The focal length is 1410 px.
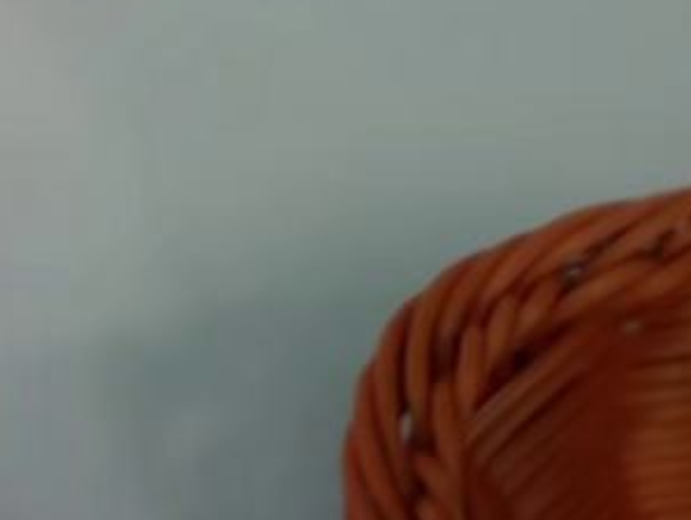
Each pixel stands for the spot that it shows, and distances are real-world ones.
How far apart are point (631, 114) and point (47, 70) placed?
0.408 ft

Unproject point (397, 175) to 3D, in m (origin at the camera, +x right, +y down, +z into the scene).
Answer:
(0.011, -0.017, 0.293)

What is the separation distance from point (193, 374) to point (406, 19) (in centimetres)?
9.9

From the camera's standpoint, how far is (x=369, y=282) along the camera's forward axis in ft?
0.92

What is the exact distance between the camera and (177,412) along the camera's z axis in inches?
10.34

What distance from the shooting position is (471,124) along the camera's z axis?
30.1 cm

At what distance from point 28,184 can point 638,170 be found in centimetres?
12.5

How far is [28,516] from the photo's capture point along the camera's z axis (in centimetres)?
25.1

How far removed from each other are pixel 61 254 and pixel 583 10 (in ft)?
0.42

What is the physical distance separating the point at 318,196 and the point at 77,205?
49 mm

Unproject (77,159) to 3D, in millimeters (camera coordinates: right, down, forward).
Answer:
(-55, -21, 292)

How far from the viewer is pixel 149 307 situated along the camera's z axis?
274 mm

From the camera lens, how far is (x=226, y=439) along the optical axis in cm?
26.0

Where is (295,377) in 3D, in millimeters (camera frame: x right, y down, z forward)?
(-9, 22, 267)

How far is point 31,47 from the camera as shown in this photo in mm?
307

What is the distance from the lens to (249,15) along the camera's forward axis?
12.37 inches

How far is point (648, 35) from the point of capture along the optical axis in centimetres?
31.5

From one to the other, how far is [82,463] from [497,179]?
10.3 centimetres
